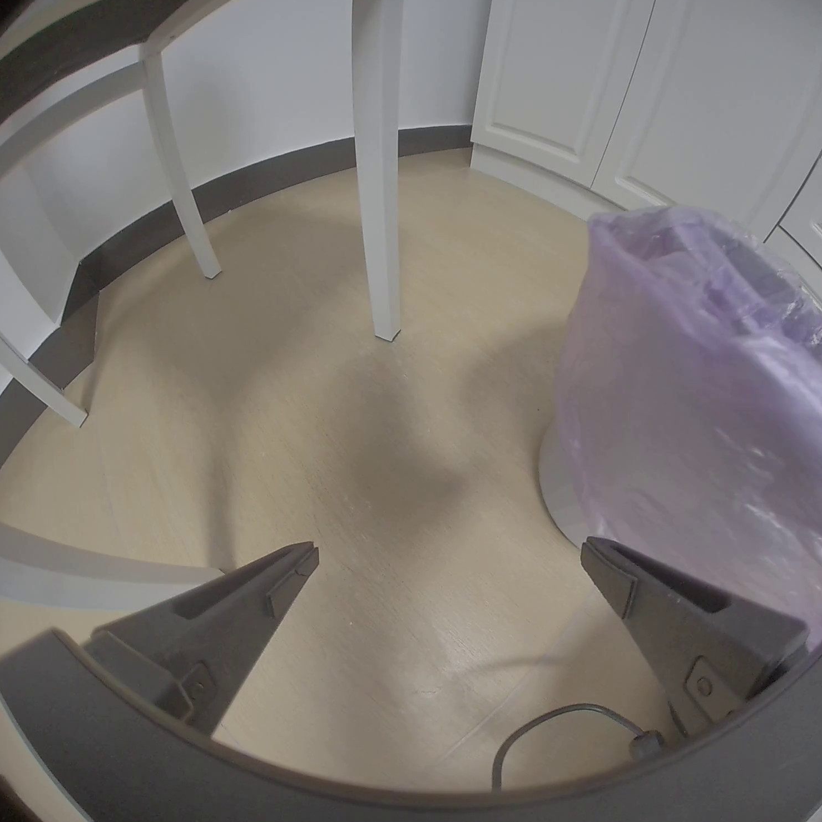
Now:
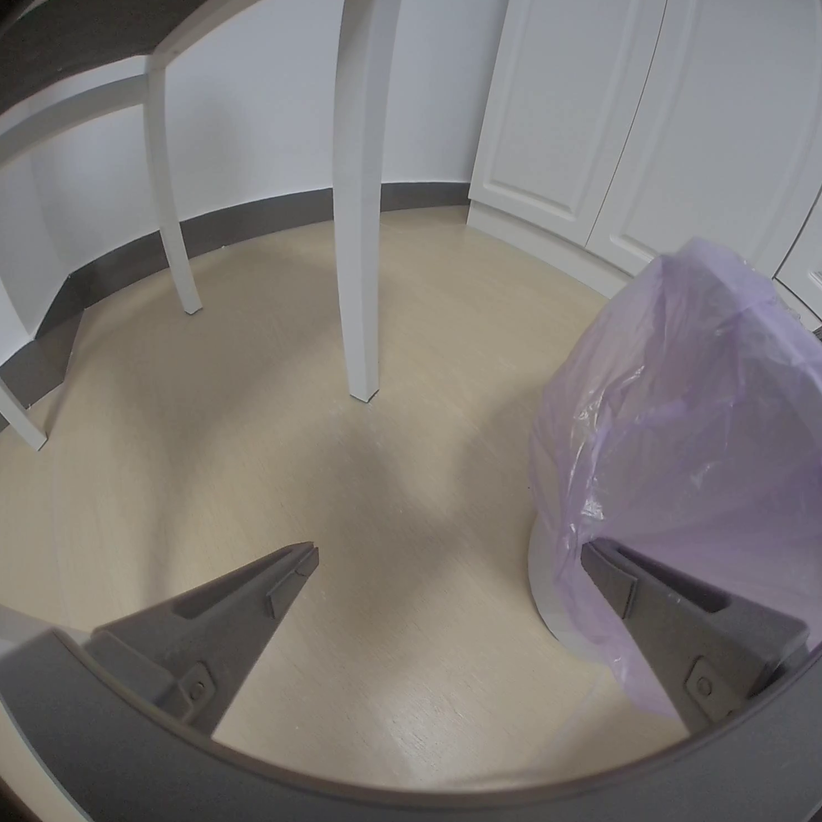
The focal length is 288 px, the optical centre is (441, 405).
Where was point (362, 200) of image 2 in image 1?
[384, 169]
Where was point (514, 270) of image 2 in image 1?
[520, 213]
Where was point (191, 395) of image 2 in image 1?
[227, 350]
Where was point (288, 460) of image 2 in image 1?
[328, 395]
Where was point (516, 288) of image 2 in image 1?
[523, 231]
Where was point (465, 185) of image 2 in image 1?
[467, 128]
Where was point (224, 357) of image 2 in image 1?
[254, 313]
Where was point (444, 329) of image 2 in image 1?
[456, 272]
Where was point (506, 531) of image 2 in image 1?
[519, 446]
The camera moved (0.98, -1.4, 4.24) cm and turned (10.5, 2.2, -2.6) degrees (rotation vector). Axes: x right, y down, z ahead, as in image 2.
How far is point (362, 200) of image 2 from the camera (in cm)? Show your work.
Same point in image 1: (384, 169)
Lens distortion: too large to triangulate
Depth ~ 16.8 cm
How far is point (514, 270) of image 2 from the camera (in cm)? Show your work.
Same point in image 1: (520, 213)
Lens distortion: too large to triangulate
Depth ~ 63.9 cm
